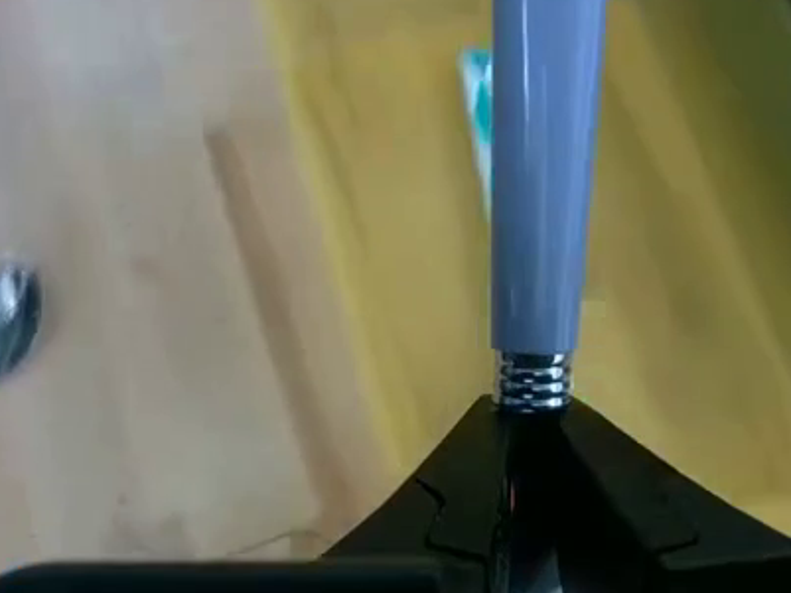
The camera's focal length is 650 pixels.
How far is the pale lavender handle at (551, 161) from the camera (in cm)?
9.2
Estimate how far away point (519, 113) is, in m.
0.09
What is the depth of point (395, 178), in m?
0.26
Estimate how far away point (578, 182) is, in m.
0.09
